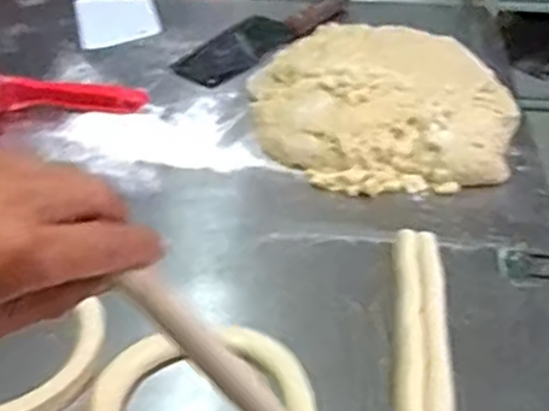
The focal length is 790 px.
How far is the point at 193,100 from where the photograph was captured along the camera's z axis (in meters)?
0.926

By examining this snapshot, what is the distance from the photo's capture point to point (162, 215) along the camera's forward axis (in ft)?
2.525

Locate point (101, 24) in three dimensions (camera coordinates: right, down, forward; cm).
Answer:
(-23.5, -24.7, 106.6)

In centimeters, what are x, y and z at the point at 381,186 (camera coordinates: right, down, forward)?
(10.5, -1.9, 78.6)

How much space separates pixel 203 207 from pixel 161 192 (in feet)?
0.178

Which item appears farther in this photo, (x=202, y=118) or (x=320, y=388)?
(x=202, y=118)

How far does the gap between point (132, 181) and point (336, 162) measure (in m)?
0.208

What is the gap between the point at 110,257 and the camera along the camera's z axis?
0.326m

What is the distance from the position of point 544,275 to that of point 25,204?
51.1cm

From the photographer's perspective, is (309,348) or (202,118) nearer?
(309,348)

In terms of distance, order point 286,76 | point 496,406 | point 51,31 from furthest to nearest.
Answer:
point 51,31 → point 286,76 → point 496,406

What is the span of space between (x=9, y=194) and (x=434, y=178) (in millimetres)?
547

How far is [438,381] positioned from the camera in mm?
579

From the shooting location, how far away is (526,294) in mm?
676

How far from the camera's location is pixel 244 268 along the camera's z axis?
0.708 m

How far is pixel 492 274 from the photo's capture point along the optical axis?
27.31 inches

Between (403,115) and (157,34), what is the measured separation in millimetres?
399

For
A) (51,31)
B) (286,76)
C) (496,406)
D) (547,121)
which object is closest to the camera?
(496,406)

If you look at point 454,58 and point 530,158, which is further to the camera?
point 454,58

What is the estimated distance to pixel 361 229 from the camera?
29.16 inches

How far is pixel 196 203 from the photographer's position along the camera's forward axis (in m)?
0.781

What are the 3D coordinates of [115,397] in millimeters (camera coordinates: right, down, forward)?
(-117, 141, 578)

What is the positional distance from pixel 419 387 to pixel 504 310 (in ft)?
0.425
